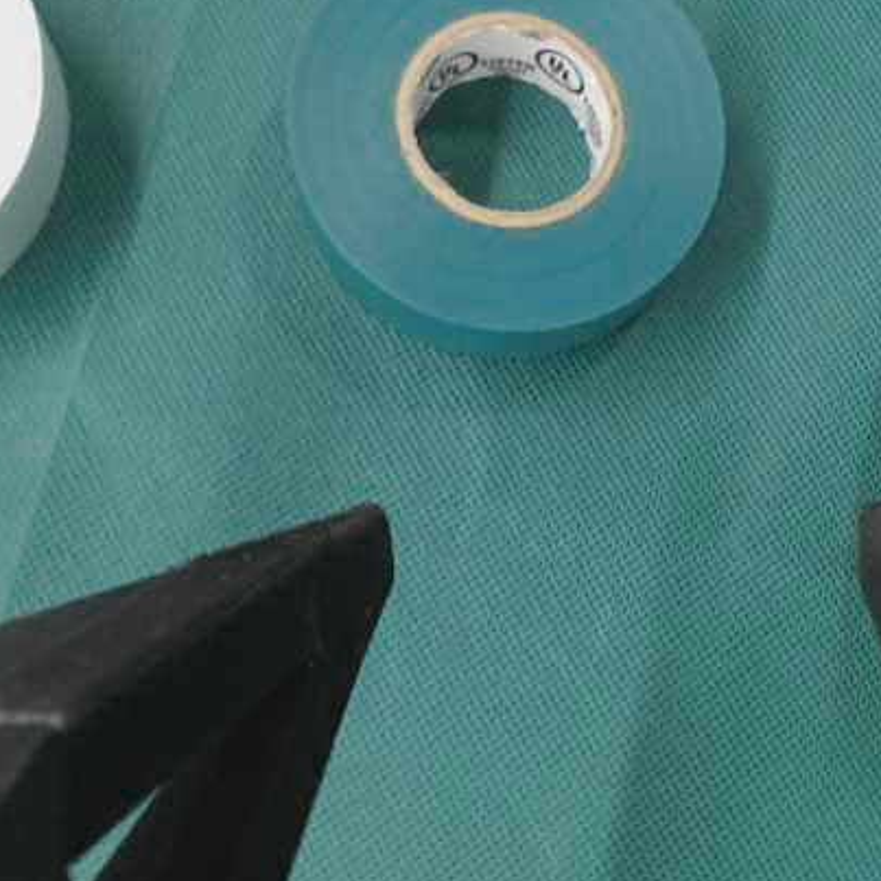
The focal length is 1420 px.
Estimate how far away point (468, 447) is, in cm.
23.4
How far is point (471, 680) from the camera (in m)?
0.23
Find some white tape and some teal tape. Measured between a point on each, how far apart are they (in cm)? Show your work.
White tape: pixel (5, 92), depth ≈ 21.2 cm
Teal tape: pixel (477, 287), depth ≈ 22.0 cm
Gap across the image ≈ 7.5 cm
Depth gap = 22.0 - 21.2 = 0.8 cm
Total distance = √(gap across the image² + depth gap²) = √(7.5² + 0.8²) = 7.5 cm
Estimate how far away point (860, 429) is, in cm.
24.7
